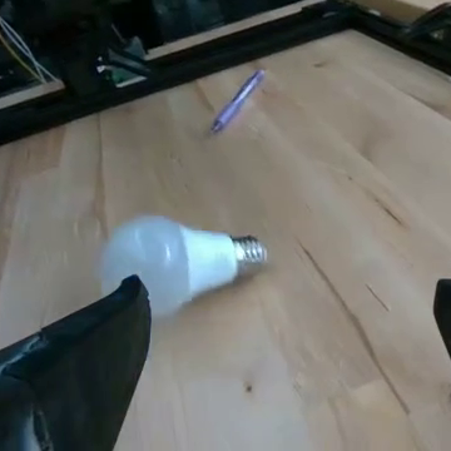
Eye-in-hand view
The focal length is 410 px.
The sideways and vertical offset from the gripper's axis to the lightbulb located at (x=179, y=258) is 0.052m left and 0.037m down.
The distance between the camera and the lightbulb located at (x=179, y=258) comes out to 0.219m.
